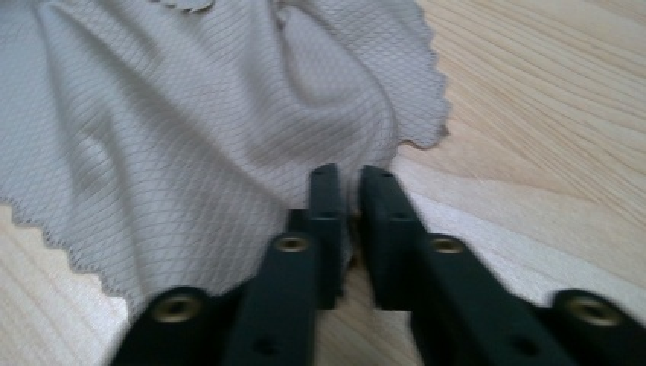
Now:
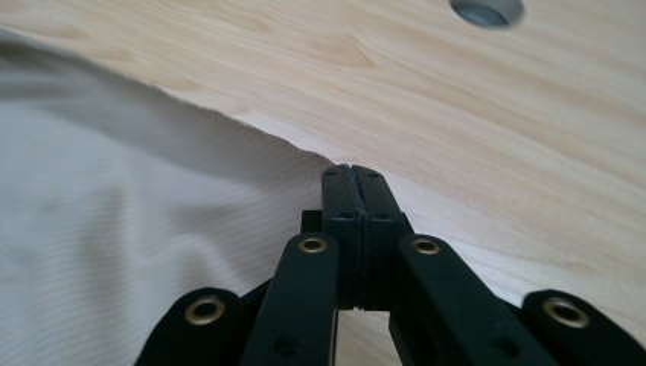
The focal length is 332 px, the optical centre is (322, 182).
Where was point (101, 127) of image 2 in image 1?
out of view
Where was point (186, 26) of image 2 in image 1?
out of view
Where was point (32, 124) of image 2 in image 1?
out of view
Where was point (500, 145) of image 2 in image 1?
out of view
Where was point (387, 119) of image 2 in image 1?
out of view
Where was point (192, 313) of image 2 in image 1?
on the gripper
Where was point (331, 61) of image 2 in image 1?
out of view
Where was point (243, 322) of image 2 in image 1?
on the gripper
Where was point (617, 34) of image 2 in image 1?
out of view
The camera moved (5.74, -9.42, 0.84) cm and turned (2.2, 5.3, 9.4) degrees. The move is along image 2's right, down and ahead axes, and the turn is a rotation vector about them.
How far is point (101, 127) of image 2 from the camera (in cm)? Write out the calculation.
In image 1: out of view, so can't triangulate
Depth by eye ~ 17.0 cm
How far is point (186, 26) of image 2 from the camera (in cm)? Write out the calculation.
In image 1: out of view, so can't triangulate
Depth by eye ~ 20.4 cm
